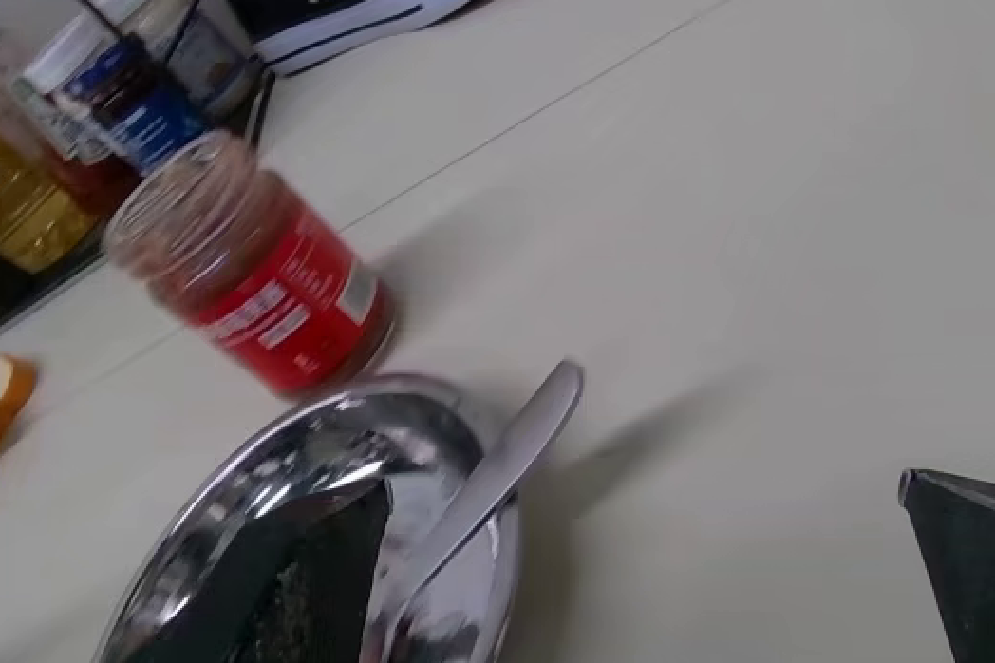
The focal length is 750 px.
1. If someone looks at a mirrored copy of this photo, which side, left or right, should they search for the jar?
Right.
2. To move the jar farther from the frame's centre, would a left or right pan of the camera help?
Right.
